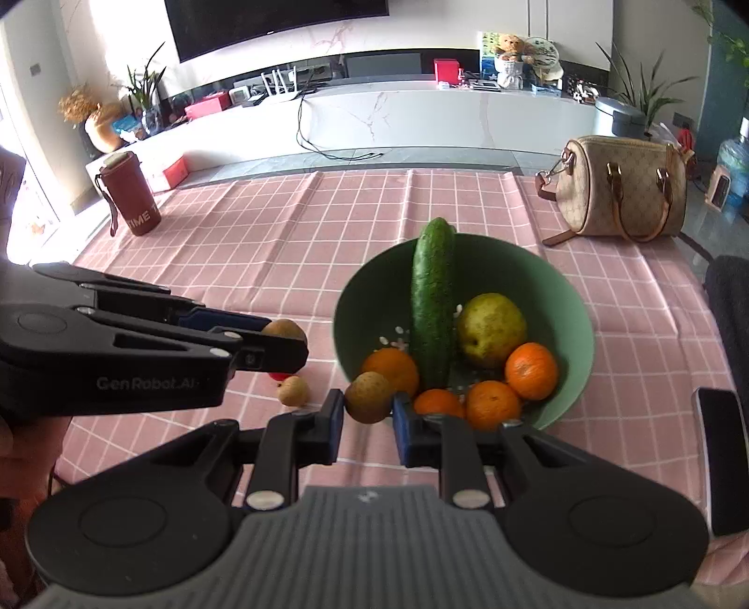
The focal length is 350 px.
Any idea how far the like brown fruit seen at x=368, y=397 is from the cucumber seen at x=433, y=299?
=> My estimate is 151 millimetres.
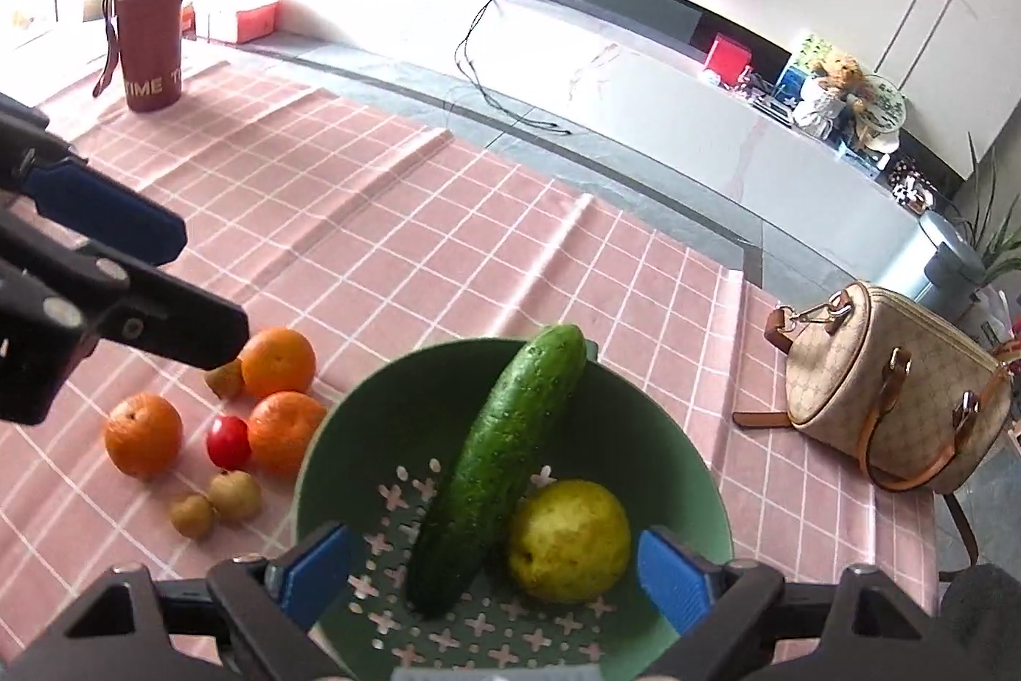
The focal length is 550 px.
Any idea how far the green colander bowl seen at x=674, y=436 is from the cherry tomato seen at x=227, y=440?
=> My estimate is 231 millimetres.
